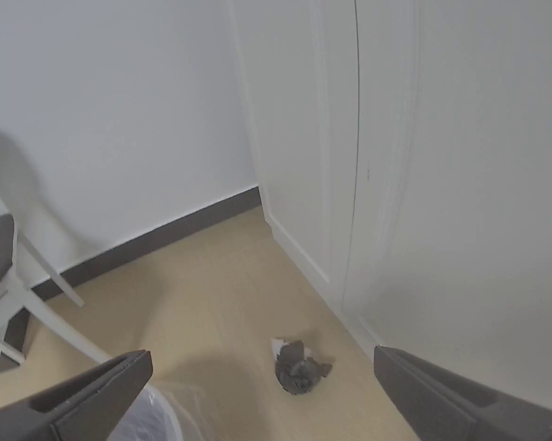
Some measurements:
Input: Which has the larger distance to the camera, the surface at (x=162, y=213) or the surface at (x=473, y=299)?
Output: The surface at (x=162, y=213)
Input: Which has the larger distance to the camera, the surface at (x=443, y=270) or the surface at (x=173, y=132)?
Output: The surface at (x=173, y=132)
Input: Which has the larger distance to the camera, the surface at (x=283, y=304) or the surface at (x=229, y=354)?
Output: The surface at (x=283, y=304)
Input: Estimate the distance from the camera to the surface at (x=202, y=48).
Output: Roughly 24.3 inches
